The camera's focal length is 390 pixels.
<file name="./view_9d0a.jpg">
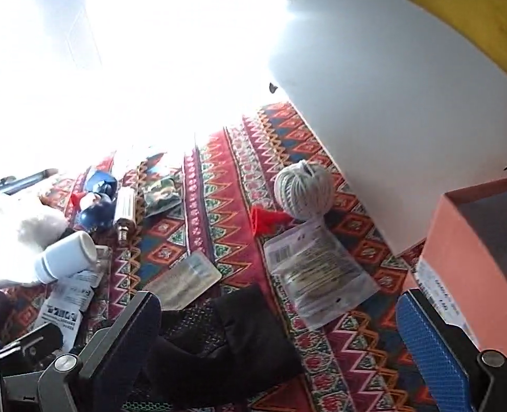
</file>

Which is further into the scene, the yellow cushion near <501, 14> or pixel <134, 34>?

Pixel <134, 34>.

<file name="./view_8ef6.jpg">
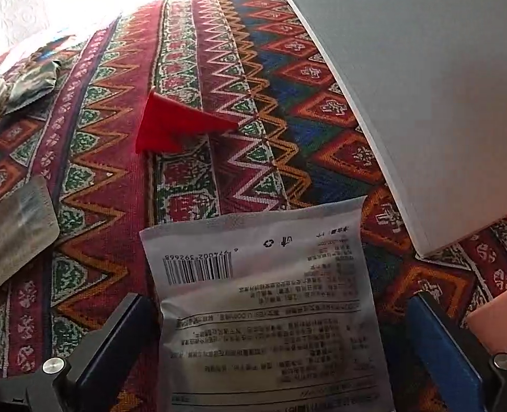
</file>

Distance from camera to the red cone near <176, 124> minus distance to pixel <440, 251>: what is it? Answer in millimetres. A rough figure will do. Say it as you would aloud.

Fifty millimetres.

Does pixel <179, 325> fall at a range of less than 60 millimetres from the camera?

No.

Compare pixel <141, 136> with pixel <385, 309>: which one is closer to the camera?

Pixel <385, 309>.

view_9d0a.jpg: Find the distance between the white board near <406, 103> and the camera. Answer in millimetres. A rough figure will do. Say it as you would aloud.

Four hundred two millimetres.

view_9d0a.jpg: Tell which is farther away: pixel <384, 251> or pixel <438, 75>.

Pixel <438, 75>.

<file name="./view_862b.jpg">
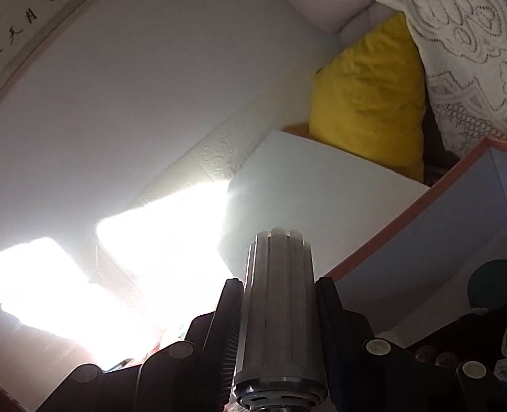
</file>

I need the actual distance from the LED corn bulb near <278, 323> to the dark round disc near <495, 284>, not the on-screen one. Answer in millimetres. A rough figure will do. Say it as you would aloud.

Three hundred three millimetres.

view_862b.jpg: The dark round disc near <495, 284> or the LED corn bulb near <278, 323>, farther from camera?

The dark round disc.

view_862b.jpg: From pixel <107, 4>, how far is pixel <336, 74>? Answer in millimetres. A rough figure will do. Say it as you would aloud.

Six hundred sixteen millimetres.

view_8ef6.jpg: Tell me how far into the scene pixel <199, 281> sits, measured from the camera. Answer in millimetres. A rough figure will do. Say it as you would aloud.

One hundred twenty-four millimetres.

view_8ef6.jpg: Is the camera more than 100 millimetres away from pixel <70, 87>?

Yes.

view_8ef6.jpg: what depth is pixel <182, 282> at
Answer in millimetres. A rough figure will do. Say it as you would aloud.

One hundred twenty-four millimetres.

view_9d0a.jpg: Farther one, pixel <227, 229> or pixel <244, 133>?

Pixel <244, 133>.

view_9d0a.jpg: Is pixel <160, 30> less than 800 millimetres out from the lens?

Yes.

